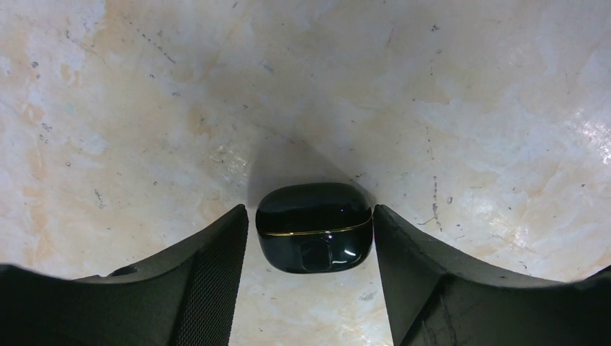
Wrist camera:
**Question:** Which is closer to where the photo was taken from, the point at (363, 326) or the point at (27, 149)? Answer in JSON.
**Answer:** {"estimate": "point at (27, 149)"}

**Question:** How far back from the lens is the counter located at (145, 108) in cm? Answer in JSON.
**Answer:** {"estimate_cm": 13.8}

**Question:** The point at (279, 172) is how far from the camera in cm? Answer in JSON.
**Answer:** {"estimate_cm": 14.9}

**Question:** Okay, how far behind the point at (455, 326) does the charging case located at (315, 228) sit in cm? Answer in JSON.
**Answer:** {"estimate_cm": 6.9}

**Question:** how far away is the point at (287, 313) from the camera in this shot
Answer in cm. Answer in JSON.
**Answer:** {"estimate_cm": 19.2}

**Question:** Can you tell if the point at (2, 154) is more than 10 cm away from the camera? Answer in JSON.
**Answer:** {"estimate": true}

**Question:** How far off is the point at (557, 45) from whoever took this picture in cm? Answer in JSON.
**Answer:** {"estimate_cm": 11.8}

